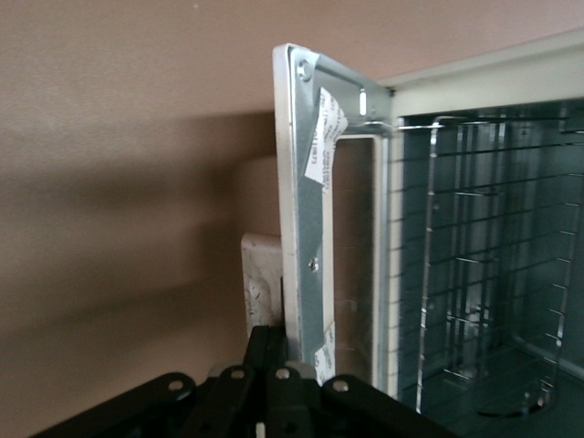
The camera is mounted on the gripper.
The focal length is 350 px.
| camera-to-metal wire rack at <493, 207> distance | 33.0 cm |
